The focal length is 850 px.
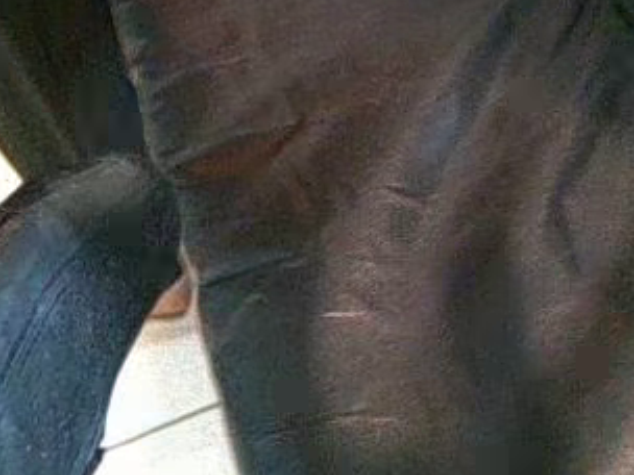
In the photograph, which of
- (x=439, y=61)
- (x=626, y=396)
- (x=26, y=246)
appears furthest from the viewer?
(x=439, y=61)

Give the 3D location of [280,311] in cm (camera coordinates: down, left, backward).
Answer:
(1.7, 0.8, -20.1)

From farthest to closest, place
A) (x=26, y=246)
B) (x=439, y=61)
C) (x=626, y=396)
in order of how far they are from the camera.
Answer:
1. (x=439, y=61)
2. (x=626, y=396)
3. (x=26, y=246)

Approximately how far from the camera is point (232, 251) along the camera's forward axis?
211mm

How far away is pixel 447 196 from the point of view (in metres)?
0.210

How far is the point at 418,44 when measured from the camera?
233mm

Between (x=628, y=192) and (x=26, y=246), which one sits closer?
(x=26, y=246)

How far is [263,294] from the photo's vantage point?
0.204 meters

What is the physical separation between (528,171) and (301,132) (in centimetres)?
5.9

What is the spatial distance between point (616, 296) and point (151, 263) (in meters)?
0.129

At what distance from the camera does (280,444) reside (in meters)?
0.188

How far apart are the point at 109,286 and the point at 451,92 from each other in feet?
0.514

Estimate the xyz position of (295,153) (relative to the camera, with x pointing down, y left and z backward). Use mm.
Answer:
(-22, 6, -222)

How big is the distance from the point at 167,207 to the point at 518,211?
125 millimetres

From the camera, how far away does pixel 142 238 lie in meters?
0.093

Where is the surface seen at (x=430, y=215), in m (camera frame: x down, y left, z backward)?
(-0.005, -0.027, -0.208)

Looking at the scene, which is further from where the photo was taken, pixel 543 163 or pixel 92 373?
pixel 543 163

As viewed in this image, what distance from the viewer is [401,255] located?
20.4 centimetres

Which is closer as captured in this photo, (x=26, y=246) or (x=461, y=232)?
(x=26, y=246)

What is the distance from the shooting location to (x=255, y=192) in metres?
0.218

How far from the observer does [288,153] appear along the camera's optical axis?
0.730ft

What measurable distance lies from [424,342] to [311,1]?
11.0cm

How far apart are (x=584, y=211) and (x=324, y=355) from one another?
71 mm
